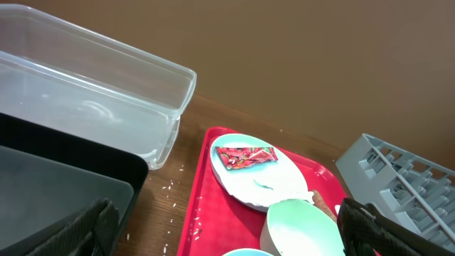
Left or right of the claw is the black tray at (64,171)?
left
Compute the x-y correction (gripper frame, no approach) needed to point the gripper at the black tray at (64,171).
7.7 inches left, 3.7 inches down
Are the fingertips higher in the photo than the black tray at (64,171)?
No
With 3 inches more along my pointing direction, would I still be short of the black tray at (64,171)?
Yes
